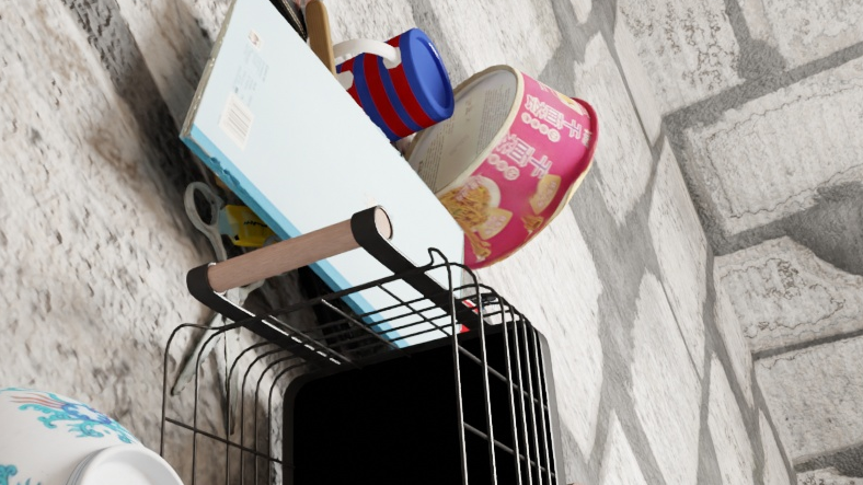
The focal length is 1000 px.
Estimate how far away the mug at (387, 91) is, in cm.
78.8
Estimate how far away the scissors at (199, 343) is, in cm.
58.2
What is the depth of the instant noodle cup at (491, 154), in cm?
84.0
